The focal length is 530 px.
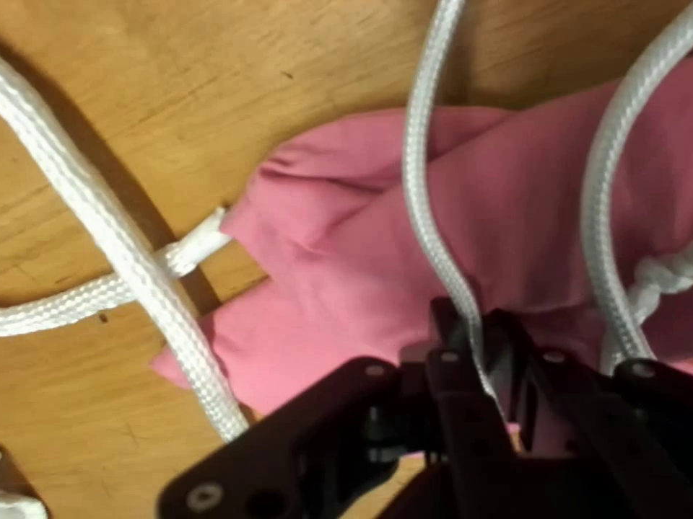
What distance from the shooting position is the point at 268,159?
7.00 inches

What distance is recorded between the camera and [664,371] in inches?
4.57

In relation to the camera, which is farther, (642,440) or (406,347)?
(406,347)

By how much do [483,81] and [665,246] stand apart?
2.74 inches

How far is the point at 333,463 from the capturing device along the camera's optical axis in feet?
0.351

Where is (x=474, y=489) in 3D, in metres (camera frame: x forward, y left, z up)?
(0.075, -0.019, -0.033)

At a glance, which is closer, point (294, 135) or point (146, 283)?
point (294, 135)

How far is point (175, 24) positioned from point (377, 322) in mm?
115

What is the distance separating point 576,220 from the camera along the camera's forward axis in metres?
0.143

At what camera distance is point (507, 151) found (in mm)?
146

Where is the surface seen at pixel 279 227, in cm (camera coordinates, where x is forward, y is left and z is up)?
(18.2, 2.3, 1.1)

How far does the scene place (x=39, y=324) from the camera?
0.825ft

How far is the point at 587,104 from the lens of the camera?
0.137 m

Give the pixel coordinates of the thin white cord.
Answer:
(417, 166)

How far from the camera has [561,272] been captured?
149 millimetres

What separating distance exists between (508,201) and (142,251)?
141mm

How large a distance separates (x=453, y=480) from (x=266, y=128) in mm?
135

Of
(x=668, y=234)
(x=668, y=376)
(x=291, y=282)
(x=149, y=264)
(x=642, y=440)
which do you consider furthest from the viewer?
(x=149, y=264)
